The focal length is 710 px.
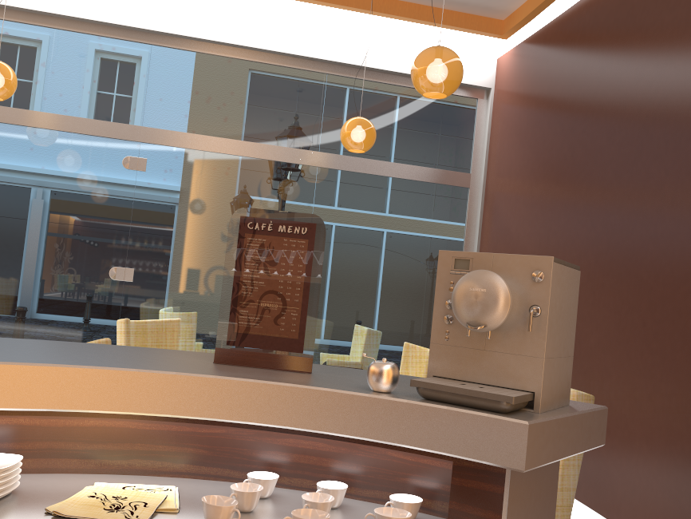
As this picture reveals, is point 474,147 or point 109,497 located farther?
point 474,147

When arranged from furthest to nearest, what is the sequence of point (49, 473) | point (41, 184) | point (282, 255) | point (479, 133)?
point (479, 133) > point (41, 184) > point (282, 255) > point (49, 473)

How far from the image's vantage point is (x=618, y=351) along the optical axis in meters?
4.53

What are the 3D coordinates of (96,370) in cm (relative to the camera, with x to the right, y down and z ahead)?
(-54, 24, 152)

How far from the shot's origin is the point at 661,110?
171 inches

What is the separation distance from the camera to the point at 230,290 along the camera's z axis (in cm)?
185

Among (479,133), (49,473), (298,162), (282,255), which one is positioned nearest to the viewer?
(49,473)

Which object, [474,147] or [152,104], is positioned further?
[474,147]

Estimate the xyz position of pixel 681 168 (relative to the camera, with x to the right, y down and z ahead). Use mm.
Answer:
(1893, -515, 4050)

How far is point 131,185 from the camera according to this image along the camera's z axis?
629 cm

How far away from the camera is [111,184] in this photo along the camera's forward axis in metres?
6.25

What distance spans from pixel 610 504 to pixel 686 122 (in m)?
2.33

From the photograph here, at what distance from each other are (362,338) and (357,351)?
0.45 feet

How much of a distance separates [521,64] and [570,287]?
17.3ft

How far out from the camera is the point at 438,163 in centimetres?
698

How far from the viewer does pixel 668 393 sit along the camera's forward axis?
3.94m

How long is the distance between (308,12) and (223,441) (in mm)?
5499

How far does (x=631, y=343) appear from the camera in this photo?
4.39 metres

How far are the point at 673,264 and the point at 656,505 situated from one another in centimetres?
133

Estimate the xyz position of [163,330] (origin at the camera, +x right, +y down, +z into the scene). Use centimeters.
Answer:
(-134, 53, 517)

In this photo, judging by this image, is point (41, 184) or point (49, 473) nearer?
point (49, 473)

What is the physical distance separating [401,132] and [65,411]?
5737mm

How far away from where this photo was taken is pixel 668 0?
173 inches
